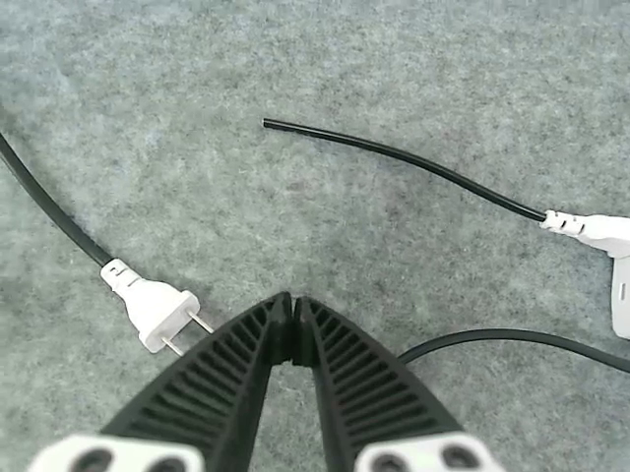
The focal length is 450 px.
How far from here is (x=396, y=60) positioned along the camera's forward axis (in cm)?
21.9

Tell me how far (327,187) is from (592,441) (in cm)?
14.5

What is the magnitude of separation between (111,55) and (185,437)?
7.53 inches

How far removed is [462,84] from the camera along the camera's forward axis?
217 mm

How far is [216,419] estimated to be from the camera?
3.31 inches

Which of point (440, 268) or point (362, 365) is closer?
point (362, 365)

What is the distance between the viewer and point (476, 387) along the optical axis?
17.5cm

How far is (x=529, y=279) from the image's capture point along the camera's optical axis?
19.0cm

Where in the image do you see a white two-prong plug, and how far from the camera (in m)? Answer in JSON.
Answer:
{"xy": [157, 315], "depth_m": 0.162}

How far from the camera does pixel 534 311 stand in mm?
186

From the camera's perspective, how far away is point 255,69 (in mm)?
213

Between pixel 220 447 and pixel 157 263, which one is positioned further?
pixel 157 263

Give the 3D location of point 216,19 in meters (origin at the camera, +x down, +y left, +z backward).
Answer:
(-0.105, 0.047, -0.220)

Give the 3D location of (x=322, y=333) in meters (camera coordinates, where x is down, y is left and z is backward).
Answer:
(0.026, -0.003, -0.115)

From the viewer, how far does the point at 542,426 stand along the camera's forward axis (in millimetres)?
173

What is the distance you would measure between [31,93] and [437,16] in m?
0.199

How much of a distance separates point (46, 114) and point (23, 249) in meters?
0.062

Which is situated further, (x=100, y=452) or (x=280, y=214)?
(x=280, y=214)
